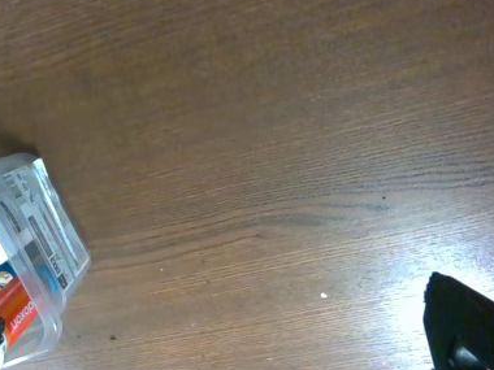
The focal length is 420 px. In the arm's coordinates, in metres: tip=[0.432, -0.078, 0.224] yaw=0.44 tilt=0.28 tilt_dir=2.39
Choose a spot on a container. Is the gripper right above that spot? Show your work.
Container: at (4, 186)
Spot straight below the gripper: (224, 147)
Offset right in the image ≈ -0.138 m
Offset up in the image ≈ -0.017 m
Image right, in the arm's axes = (cos(yaw), sin(yaw)) = (cos(0.44), sin(0.44)) = (0.905, 0.426)
Image up, in the arm's axes = (-sin(yaw), cos(yaw)) = (-0.426, 0.905)
Move = offset right · image right + offset up · image up = -0.138 · (0.905, 0.426) + (-0.017) · (-0.426, 0.905) = (-0.118, -0.074) m
Goal = tip + move = (0.432, -0.078) + (-0.118, -0.074) = (0.314, -0.152) m
Distance to move = √((-0.118)² + (-0.074)²) = 0.139 m
Lined up (within 0.02 m)? 0.139 ≥ 0.02, so no
